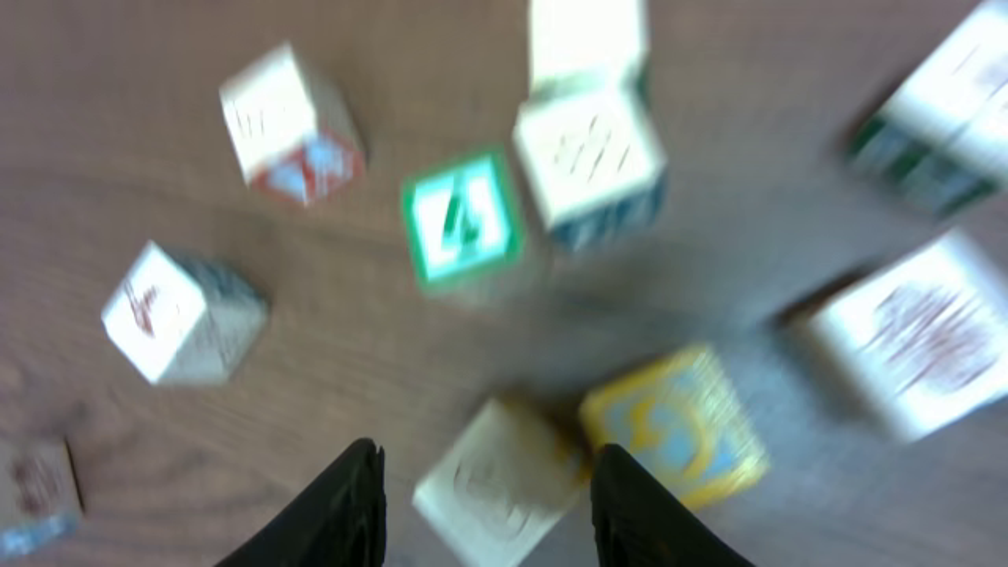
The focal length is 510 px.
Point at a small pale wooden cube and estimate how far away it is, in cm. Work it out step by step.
Pixel: (498, 490)
Edges: (454, 447), (547, 531)
Size in pixels = sqrt((547 - 454)^2 + (531 - 447)^2) = 125 px
Physical size ≈ 2.8 cm
Depth = focal length * physical size / size in pixels = 510 * 2.8 / 125 = 11.4 cm
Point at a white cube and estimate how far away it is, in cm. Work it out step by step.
Pixel: (907, 333)
Edges: (882, 271), (961, 416)
Size in pixels = sqrt((961 - 882)^2 + (416 - 271)^2) = 165 px
Physical size ≈ 3.0 cm
Depth = focal length * physical size / size in pixels = 510 * 3.0 / 165 = 9.3 cm
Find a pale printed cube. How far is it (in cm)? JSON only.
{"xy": [586, 139], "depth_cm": 12.5}
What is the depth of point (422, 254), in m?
0.133
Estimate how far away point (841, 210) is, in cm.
13.6
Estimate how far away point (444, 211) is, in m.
0.133
